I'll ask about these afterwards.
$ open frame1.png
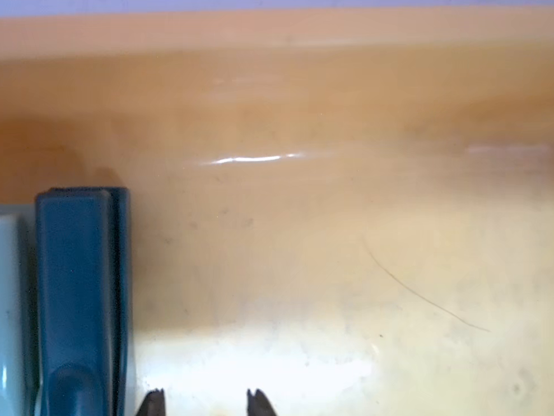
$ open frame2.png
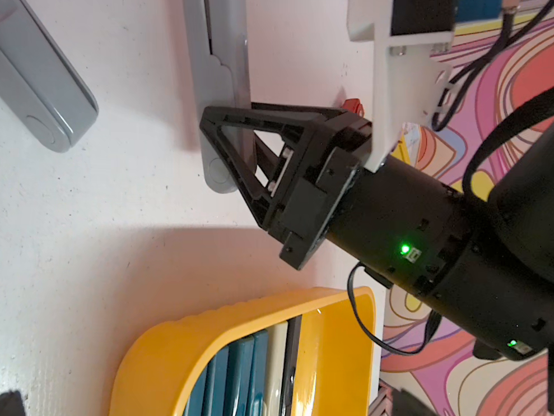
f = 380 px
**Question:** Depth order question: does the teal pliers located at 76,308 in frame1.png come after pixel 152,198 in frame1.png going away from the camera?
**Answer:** No.

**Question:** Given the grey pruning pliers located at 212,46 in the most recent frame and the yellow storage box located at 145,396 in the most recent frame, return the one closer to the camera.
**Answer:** The yellow storage box.

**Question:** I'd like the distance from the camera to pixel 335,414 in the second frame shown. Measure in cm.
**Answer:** 48.2 centimetres.

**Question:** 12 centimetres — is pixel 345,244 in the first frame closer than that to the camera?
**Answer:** No.

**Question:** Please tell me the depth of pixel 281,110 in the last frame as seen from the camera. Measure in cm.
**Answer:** 25.4 centimetres.

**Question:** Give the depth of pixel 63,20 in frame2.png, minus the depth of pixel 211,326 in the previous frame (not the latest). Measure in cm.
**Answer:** 3.9 centimetres.

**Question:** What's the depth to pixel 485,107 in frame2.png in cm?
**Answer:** 80.1 centimetres.

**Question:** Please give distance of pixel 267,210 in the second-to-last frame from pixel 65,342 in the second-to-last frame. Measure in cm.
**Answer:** 8.1 centimetres.

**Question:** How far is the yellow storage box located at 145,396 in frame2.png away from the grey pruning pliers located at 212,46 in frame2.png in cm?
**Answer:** 20.2 centimetres.

